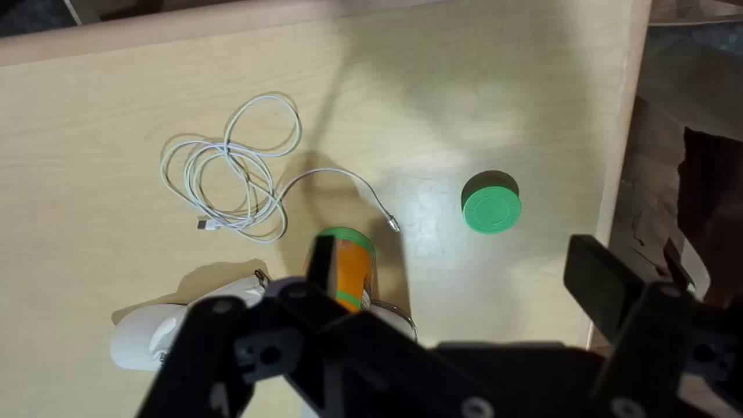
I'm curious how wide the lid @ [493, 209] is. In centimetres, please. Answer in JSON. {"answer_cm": 6.9}
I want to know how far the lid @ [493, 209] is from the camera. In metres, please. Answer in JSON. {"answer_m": 0.516}
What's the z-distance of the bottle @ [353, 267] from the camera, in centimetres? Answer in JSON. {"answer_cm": 50.3}
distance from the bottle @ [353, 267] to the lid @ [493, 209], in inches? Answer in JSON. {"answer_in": 7.2}
